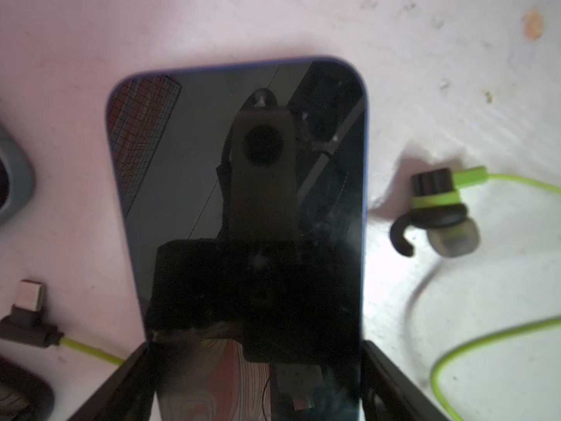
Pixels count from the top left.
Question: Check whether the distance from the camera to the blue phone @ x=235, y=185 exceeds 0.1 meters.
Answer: No

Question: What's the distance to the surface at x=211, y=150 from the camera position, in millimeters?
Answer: Approx. 72 millimeters

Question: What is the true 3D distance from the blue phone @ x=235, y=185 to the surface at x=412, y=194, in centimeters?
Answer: Approx. 5.6 centimeters

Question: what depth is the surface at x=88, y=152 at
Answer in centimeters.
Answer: Approx. 7.4 centimeters

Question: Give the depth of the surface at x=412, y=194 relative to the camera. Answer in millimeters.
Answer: Approx. 86 millimeters

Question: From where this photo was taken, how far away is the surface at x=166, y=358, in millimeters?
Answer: Approx. 83 millimeters

